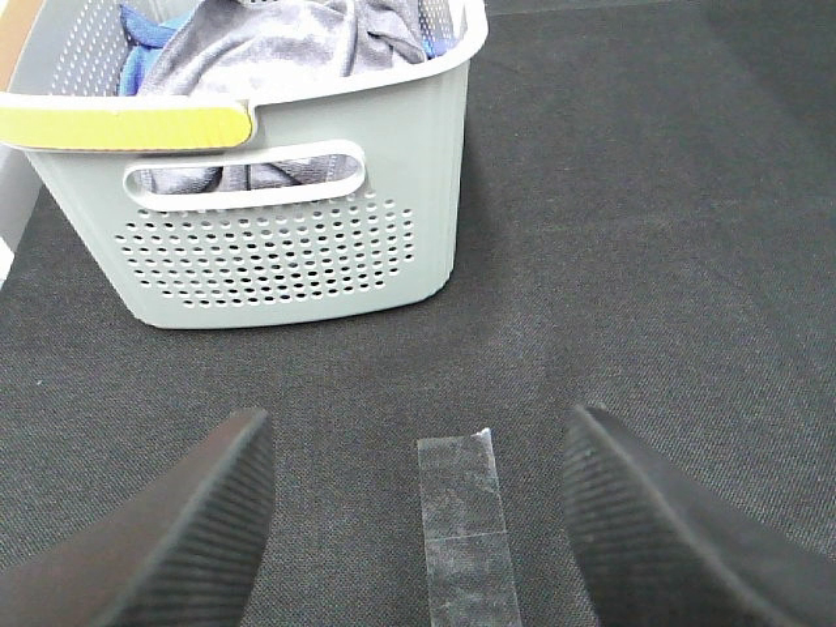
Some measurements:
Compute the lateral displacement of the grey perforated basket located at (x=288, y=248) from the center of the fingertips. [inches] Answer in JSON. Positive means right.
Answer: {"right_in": -2.7}
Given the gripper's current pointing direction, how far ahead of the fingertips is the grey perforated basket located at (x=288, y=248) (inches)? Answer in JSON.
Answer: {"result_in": 9.9}
